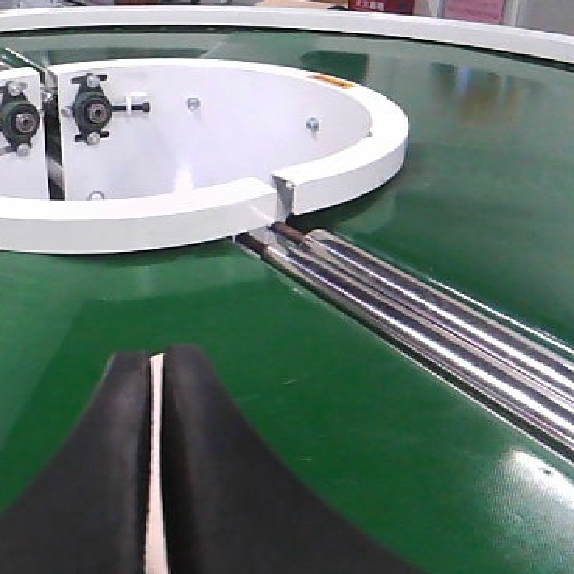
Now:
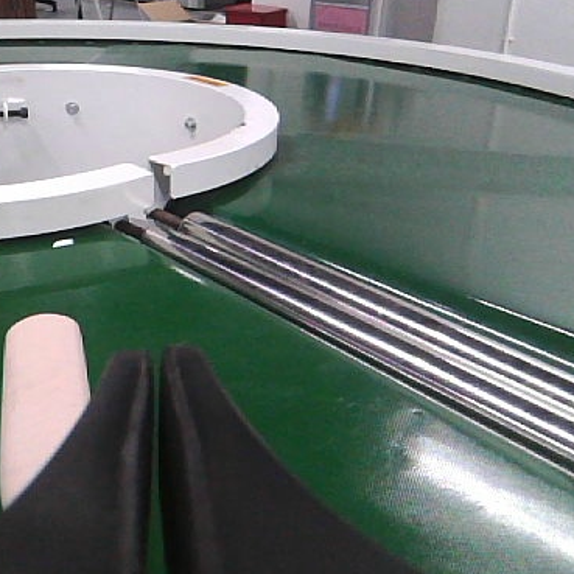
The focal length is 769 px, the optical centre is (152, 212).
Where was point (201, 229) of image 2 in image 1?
[323, 248]
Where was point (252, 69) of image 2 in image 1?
[377, 58]
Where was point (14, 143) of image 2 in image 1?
[136, 137]
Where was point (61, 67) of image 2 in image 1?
[184, 62]
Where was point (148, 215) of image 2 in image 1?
[269, 228]
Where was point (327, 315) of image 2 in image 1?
[454, 353]
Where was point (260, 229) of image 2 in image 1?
[385, 251]
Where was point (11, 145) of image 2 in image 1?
[133, 138]
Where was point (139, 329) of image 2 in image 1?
[260, 356]
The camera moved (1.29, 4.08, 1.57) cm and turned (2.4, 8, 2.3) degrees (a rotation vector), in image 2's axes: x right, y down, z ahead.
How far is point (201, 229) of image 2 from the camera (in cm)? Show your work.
In image 1: (323, 248)
Lens distortion: small
Without the rotation = (323, 248) rotated by (-2.4, -8, -2.3) degrees = (215, 275)
Disparity in y = 275 - 229 = 46 px
Pixels from centre = 275 - 212 = 63 px
Depth = (focal length * move down - pixels from centre * move ahead) / disparity = (769 * 4.08 - 63 * 1.57) / 46 = (3137.52 - 98.91) / 46 = 3038.61 / 46 = 66.1 cm
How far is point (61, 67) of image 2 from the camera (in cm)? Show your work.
In image 1: (184, 62)
Lens distortion: small
Without the rotation = (184, 62) rotated by (-2.4, -8, -2.3) degrees = (71, 96)
Disparity in y = 96 - 67 = 29 px
Pixels from centre = 96 - 212 = -116 px
Depth = (focal length * move down - pixels from centre * move ahead) / disparity = (769 * 4.08 - (-116) * 1.57) / 29 = (3137.52 - (-182.12)) / 29 = 3319.64 / 29 = 114.5 cm
